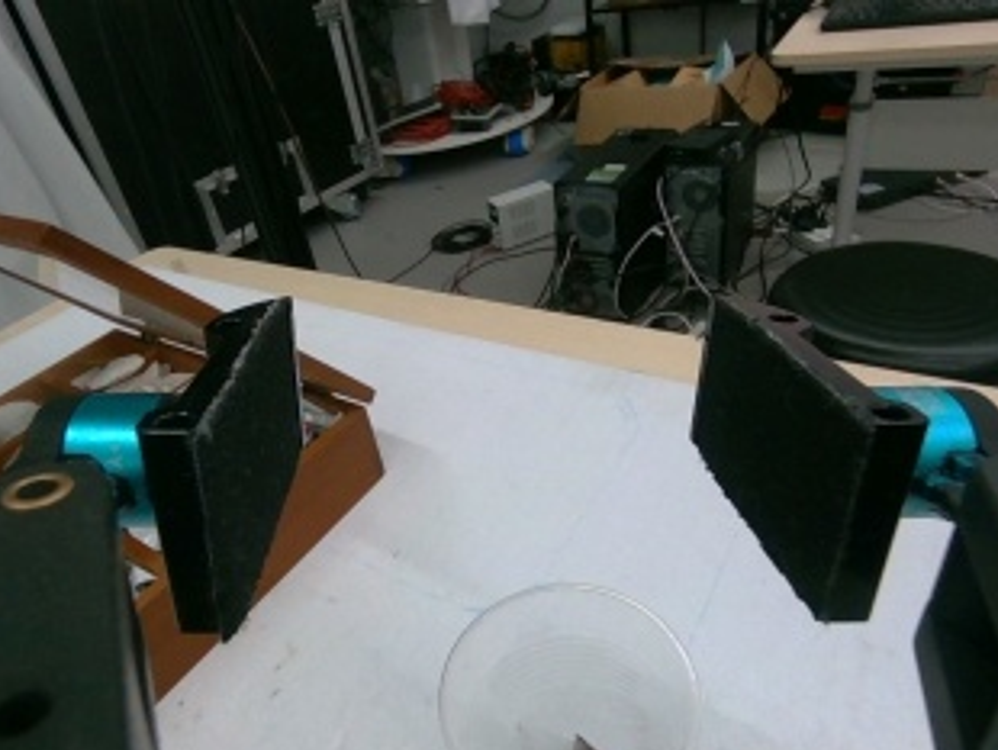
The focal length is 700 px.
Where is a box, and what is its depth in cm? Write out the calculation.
Position in the image: (651, 91)
Edges: (579, 105), (781, 81)
Span in the image = √((781 − 579)² + (105 − 81)²) = 203 px
Real span ≈ 69.9 cm
Depth = focal length × real span / span in the image = 700 × 69.9 / 203 = 241.0 cm
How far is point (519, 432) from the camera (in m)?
0.426
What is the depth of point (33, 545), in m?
0.061
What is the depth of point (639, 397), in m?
0.432
